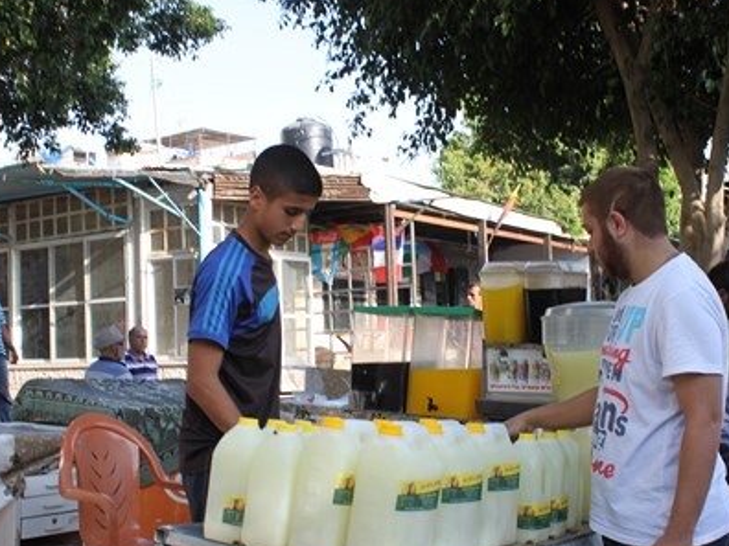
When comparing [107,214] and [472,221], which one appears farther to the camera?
[472,221]

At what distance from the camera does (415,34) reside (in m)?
7.58

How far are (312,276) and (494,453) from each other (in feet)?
47.1

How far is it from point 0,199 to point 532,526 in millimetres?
16148

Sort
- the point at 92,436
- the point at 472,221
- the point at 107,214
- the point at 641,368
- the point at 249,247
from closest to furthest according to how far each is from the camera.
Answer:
the point at 641,368 < the point at 249,247 < the point at 92,436 < the point at 107,214 < the point at 472,221

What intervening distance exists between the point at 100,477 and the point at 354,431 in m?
2.33

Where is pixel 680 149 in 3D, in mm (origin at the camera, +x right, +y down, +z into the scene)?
(2760, -1075, 7707)

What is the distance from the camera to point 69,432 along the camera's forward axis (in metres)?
4.17

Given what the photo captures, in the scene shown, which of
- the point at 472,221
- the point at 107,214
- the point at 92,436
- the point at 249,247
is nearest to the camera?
the point at 249,247

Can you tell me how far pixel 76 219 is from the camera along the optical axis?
16.5m

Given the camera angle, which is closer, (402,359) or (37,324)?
(402,359)

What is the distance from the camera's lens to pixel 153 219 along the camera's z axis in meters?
15.7

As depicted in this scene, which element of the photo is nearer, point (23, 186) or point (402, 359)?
point (402, 359)

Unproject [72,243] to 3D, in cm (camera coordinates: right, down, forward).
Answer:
(-544, -54, 1664)

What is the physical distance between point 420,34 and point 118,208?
9824mm

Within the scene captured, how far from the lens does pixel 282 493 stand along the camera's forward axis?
7.69ft

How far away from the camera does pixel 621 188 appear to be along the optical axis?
232 cm

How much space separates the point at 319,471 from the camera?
229 cm

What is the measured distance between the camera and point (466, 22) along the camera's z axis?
6991mm

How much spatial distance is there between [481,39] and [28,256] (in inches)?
494

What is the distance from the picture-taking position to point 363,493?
2215 mm

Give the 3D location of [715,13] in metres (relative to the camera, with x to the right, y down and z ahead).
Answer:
(2.92, -2.16, 7.39)

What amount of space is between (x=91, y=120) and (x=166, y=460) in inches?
306
